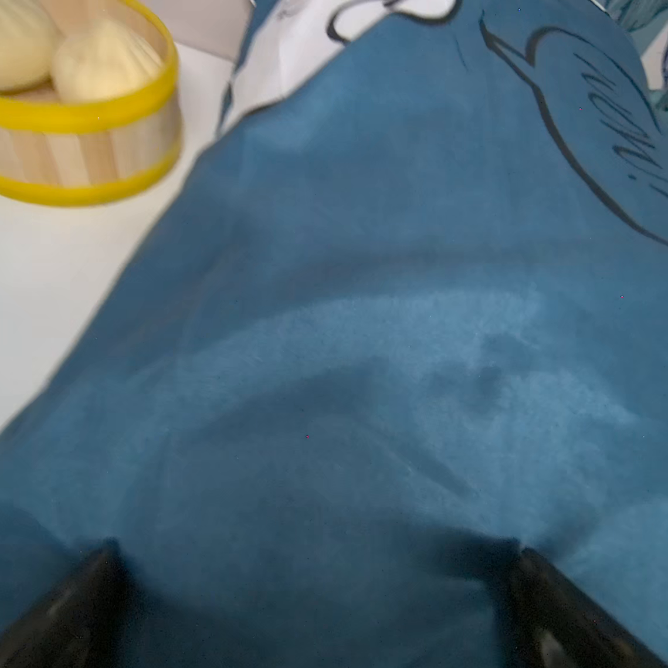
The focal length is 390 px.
Prompt: Estimate the camera's range to the yellow-rimmed steamer basket at pixel <46, 152>. Roughly is fine.
Response: Estimated at 24 cm.

Prompt: The yellow-rimmed steamer basket at pixel <46, 152> is the target. How far do I shift sideways and vertically to align? Roughly is fine.
Response: Correction is 16 cm left and 8 cm up.

